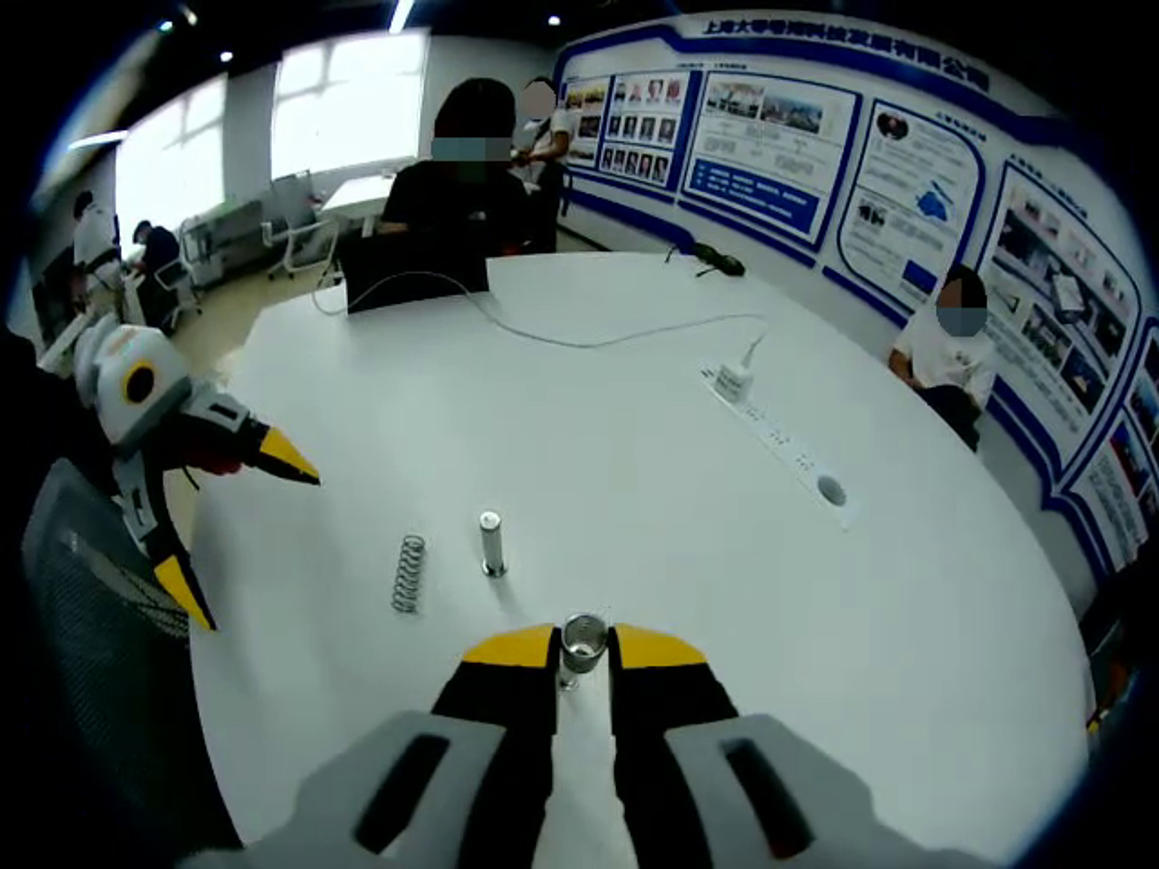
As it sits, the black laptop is 3.8 inches tall.
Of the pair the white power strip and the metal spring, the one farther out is the white power strip.
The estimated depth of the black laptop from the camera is 18.4 inches.
